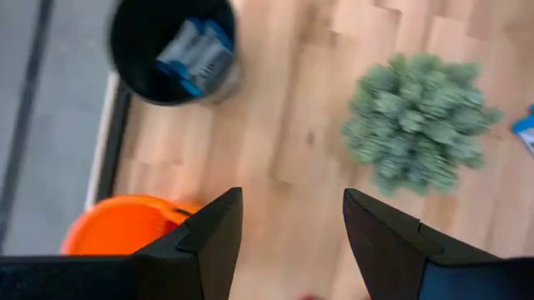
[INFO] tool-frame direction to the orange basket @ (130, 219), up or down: down
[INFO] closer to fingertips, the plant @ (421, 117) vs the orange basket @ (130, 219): plant
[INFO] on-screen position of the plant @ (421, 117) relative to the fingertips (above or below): above
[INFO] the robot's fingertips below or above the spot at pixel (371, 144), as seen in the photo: below
